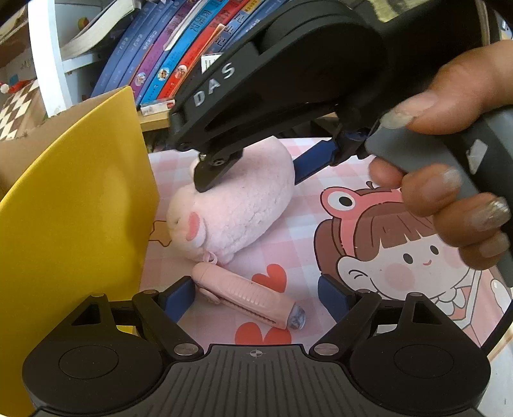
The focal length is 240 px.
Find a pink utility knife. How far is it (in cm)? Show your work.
Location: (247, 293)
Opposite edges: (191, 273), (305, 322)
Apparent size = sqrt((305 - 191)^2 + (322 - 273)^2) = 124 px
Actual size ≈ 7.6 cm
Distance = focal length * actual size / apparent size = 240 * 7.6 / 124 = 14.7 cm
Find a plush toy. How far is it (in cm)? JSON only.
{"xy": [234, 208], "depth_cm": 14.6}
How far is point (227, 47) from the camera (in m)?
0.293
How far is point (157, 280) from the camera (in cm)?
16.3
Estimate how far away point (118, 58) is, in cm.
26.7
